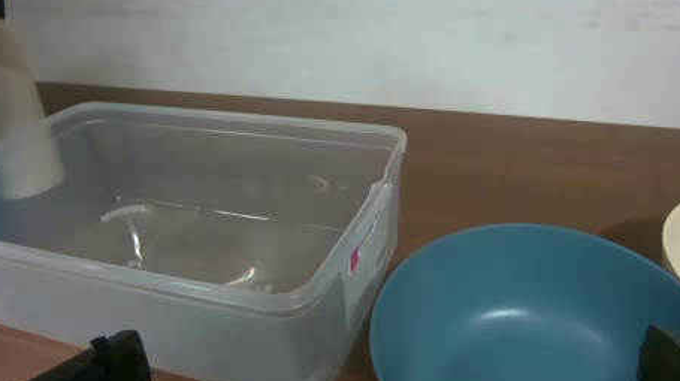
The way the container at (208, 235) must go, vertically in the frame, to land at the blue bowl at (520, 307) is down.
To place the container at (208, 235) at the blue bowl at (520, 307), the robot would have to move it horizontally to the right in the image.
